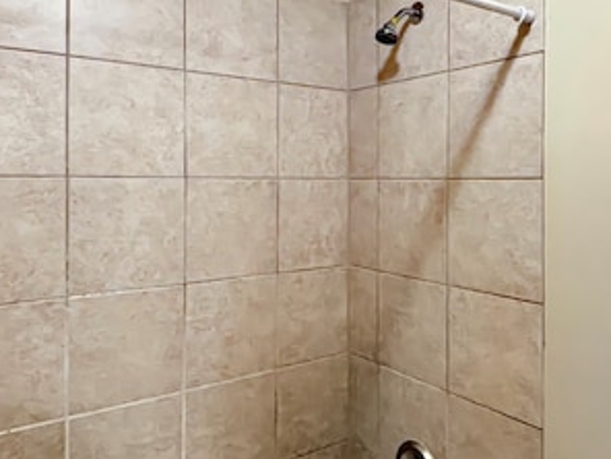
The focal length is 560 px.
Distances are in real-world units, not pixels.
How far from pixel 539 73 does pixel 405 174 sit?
0.46 meters

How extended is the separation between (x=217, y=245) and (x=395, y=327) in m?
0.56

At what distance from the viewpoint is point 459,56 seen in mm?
1395

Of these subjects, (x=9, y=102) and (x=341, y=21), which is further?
(x=341, y=21)

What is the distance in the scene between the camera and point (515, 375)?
1271 millimetres

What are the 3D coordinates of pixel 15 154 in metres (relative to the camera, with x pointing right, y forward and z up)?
(-0.63, 1.29, 0.16)

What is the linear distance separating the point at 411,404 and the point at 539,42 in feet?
3.24

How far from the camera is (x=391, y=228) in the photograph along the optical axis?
5.27 ft

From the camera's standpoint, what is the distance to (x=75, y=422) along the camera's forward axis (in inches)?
53.7

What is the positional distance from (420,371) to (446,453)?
224 millimetres

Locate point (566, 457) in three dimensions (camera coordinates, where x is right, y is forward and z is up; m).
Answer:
(0.57, 1.17, -0.50)

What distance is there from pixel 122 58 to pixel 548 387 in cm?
126

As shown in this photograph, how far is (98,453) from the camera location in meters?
1.39

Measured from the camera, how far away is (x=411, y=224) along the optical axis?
5.05 ft

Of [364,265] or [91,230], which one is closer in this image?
[91,230]

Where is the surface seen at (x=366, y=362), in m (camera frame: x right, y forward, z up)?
(0.20, 1.71, -0.42)

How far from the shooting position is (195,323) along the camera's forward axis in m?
1.52

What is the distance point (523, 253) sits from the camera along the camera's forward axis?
1.25 meters

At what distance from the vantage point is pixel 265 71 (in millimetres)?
1613

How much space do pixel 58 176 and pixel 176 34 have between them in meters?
0.47

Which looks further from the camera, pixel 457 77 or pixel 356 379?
pixel 356 379
